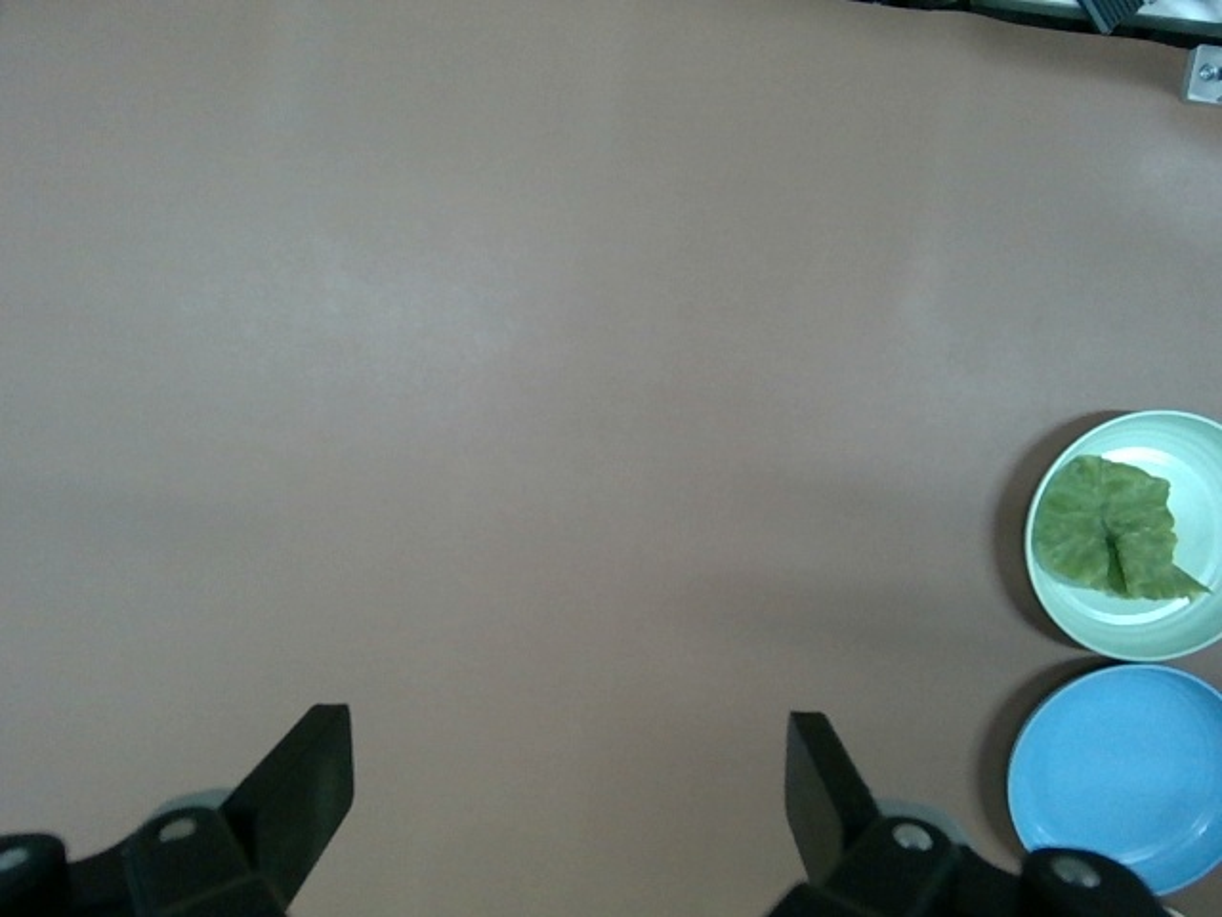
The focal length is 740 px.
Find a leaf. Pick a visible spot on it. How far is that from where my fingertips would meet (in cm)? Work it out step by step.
Where the fingertips would meet: at (570, 746), depth ≈ 16.4 cm
Leaf: at (1104, 524), depth ≈ 58.4 cm
Ahead = object depth − fingertip depth = 58.4 − 16.4 = 42.0 cm
Right of the fingertips ≈ 39.8 cm
Down from the fingertips ≈ -1.6 cm
Total distance = √(ahead² + right² + down²) = √(42.0² + 39.8² + (-1.6)²) = 57.9 cm
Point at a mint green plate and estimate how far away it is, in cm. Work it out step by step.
Location: (1169, 444)
Edges: (1122, 417), (1122, 658)
Apparent span = 658 − 417 = 241 px
Actual span ≈ 19.4 cm
Distance from the camera = focal length × actual span ÷ apparent span = 740 × 19.4 ÷ 241 = 59.6 cm
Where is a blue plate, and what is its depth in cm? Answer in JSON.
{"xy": [1117, 755], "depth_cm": 60.8}
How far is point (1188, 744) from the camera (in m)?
0.608
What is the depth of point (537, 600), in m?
0.602
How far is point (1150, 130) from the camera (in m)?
0.572
